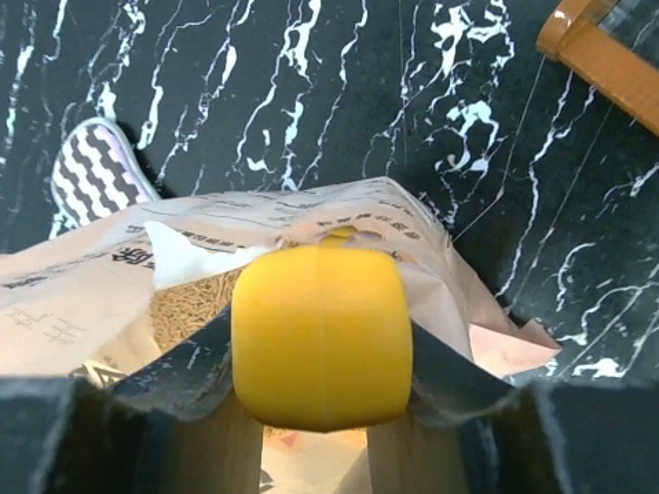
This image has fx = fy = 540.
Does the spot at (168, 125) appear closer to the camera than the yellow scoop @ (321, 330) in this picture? no
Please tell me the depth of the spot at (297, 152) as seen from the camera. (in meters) about 0.360 meters
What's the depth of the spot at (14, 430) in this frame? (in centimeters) about 3.3 centimeters
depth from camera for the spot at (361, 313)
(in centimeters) about 7.7 centimeters
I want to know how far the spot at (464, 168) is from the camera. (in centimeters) about 31.0 centimeters
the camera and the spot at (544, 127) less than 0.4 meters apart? yes
